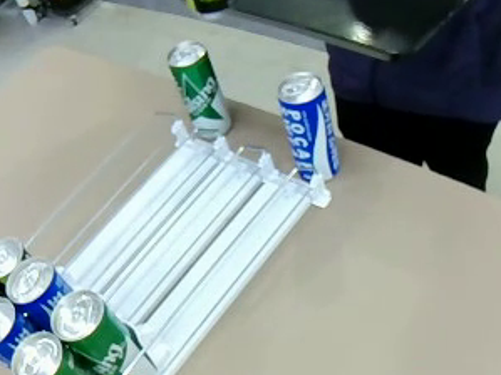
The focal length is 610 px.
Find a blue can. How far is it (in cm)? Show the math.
Pixel: (302, 94)
Opposite edges: (286, 132), (332, 120)
Span in pixels = √((332 − 286)² + (132 − 120)²) = 48 px
Actual span ≈ 5.2 cm
Depth = focal length × actual span / span in pixels = 610 × 5.2 / 48 = 66.1 cm
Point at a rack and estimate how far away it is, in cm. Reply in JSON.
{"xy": [171, 245], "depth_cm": 70.9}
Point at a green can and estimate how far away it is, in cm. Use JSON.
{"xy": [190, 62], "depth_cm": 70.0}
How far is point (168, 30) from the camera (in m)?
2.519
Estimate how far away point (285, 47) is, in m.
2.273
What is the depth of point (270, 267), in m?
0.668
